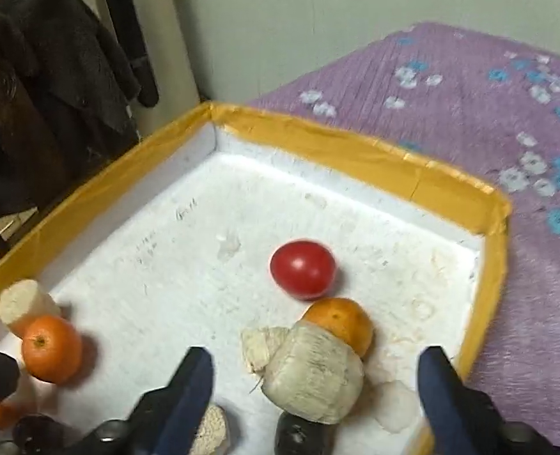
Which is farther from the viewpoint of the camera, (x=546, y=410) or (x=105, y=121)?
(x=105, y=121)

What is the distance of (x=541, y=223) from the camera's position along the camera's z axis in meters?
0.212

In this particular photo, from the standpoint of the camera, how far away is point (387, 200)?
0.227 metres

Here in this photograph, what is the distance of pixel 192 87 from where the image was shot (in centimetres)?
182.2

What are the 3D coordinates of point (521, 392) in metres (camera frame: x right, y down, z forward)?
(0.108, 0.073, 0.141)

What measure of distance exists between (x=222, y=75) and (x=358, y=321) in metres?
1.924

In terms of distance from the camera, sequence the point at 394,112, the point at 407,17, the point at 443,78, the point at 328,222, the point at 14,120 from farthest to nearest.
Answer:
the point at 407,17, the point at 14,120, the point at 443,78, the point at 394,112, the point at 328,222

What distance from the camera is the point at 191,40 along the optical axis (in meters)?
1.840

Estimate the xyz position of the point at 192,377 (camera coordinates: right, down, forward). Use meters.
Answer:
(-0.023, 0.038, 0.093)

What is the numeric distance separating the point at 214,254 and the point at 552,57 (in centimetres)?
51.1

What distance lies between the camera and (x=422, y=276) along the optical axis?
7.72 inches

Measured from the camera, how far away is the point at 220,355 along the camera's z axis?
17.8cm

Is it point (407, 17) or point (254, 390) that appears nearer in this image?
point (254, 390)

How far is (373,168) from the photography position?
0.225 meters

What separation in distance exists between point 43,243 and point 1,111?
0.679 metres

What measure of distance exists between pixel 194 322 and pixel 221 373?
0.110ft

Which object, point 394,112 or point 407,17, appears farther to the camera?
point 407,17

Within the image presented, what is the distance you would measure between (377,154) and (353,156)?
0.016m

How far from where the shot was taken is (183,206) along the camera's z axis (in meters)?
0.258

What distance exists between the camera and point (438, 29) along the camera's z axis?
491mm

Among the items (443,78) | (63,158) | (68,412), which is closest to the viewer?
(68,412)

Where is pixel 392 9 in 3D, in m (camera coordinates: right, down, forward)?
(0.355, -0.732, 1.124)

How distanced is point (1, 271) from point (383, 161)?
0.233 m
